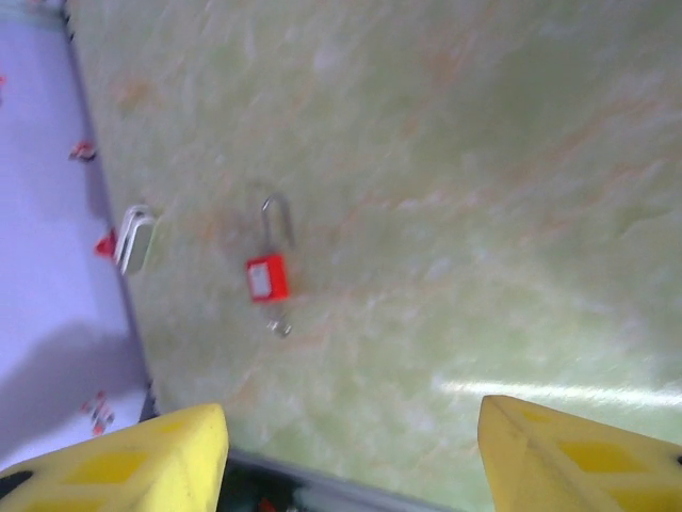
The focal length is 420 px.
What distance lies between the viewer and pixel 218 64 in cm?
44.4

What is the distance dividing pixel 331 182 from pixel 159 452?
1.046 feet

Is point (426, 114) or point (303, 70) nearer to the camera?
point (426, 114)

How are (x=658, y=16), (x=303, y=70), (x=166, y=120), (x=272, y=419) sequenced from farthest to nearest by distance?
(x=166, y=120) → (x=272, y=419) → (x=303, y=70) → (x=658, y=16)

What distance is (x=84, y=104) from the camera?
74.6 cm

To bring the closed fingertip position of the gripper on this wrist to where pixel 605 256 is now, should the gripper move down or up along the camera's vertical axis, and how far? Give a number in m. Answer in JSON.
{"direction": "up", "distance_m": 0.037}

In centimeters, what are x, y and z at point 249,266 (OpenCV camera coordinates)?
(-9.7, 1.0, 43.0)

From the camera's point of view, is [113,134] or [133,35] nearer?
[133,35]

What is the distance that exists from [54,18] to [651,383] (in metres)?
0.960

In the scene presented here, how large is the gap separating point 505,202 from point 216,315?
0.378 m

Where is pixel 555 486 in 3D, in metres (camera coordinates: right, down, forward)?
(0.032, 0.034, 0.061)

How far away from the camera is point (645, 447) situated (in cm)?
6.6

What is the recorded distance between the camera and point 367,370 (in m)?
0.380

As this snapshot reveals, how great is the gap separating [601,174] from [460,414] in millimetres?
201

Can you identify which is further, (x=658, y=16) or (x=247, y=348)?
(x=247, y=348)

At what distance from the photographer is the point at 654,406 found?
0.244 m

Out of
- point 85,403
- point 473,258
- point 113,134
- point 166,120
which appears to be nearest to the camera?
point 473,258

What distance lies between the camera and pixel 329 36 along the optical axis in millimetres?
348

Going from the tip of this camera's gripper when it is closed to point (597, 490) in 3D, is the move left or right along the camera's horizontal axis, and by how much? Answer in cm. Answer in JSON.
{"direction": "right", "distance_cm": 3.3}

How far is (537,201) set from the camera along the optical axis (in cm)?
26.7

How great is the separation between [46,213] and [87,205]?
0.066m

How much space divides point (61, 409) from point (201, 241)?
1.344 ft

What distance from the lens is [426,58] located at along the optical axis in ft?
0.978

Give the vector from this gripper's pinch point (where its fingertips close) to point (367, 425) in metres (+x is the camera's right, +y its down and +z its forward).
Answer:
(0.020, 0.122, 0.298)

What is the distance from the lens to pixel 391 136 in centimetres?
32.6

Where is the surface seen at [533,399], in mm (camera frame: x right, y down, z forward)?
(133, 100, 289)

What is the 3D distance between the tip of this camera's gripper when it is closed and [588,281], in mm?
222
